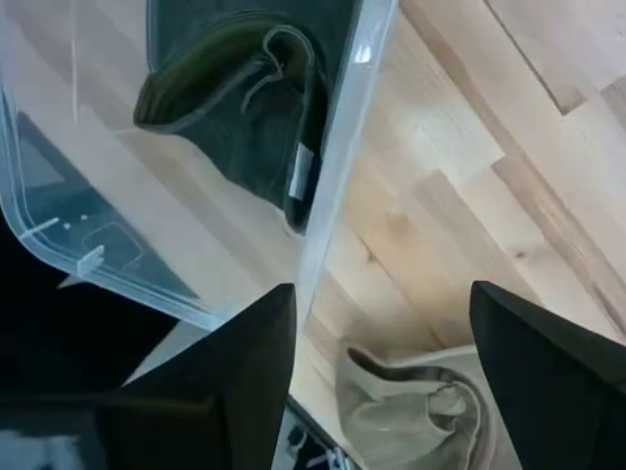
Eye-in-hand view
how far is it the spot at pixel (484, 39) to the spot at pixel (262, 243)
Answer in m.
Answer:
Roughly 0.242 meters in a straight line.
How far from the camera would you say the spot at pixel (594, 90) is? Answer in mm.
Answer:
The camera is 258 millimeters from the spot at pixel (594, 90).
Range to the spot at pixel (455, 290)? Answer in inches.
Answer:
I'd say 13.7 inches.
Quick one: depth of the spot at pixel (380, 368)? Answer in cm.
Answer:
I'd estimate 37.0 centimeters.
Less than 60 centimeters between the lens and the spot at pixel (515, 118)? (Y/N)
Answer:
Y
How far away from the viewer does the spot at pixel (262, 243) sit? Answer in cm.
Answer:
Roughly 39.2 centimeters from the viewpoint.
